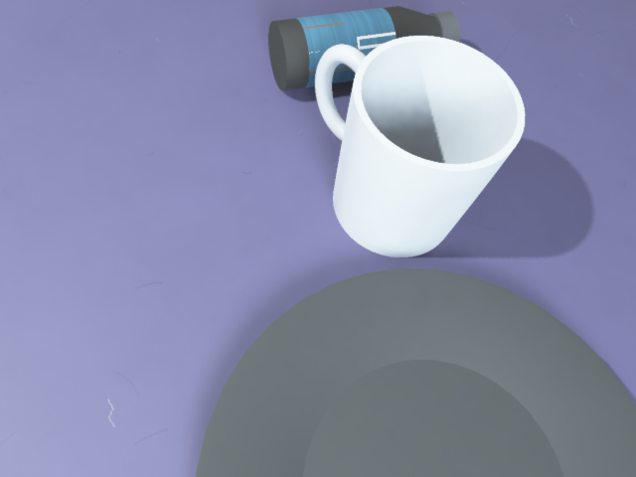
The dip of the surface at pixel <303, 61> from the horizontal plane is 57 degrees.
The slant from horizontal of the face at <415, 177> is 88 degrees.
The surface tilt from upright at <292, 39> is 70 degrees.
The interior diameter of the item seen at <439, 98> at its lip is 0.08 m.
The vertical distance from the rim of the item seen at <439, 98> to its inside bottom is 0.09 m.
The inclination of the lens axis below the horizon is 60 degrees.
